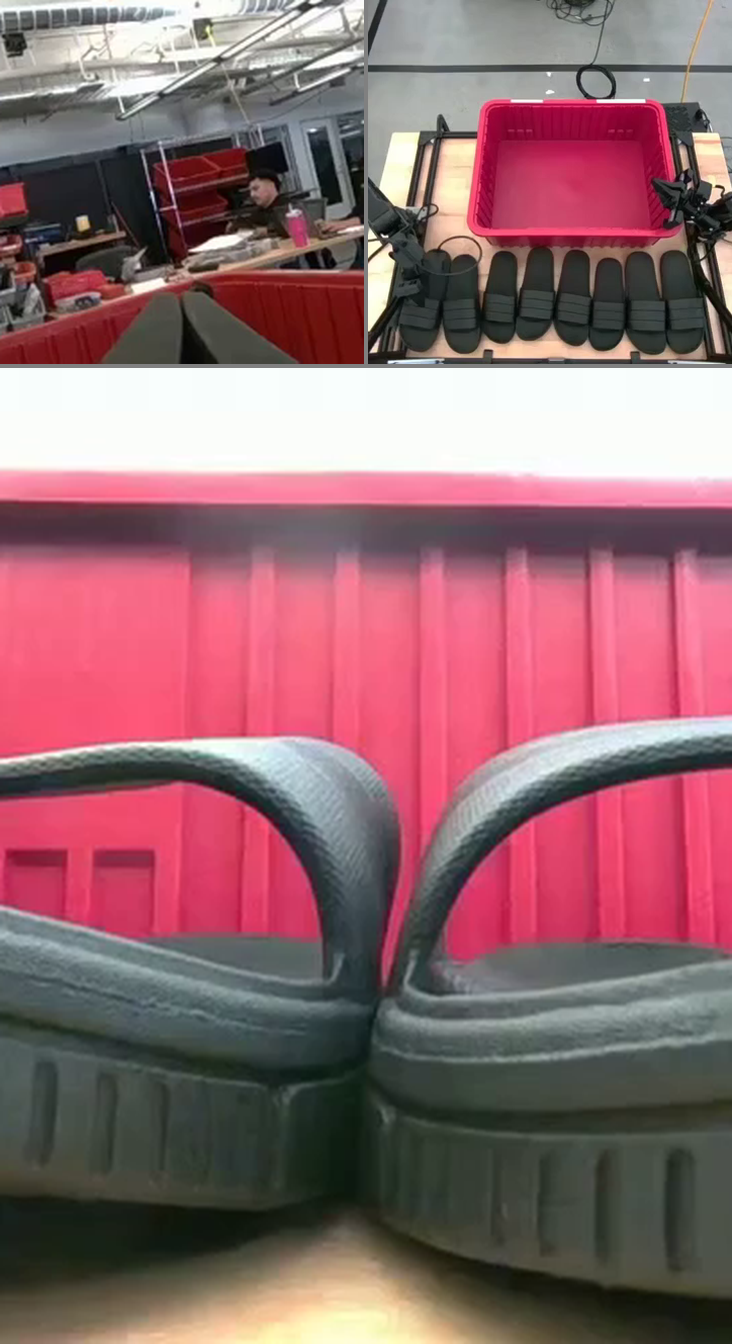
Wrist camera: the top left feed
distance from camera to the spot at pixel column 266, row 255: 272 centimeters
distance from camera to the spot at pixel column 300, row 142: 527 centimeters
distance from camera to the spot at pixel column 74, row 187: 470 centimeters
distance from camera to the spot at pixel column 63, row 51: 468 centimeters
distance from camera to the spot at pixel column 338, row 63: 534 centimeters
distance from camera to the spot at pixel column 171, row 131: 518 centimeters
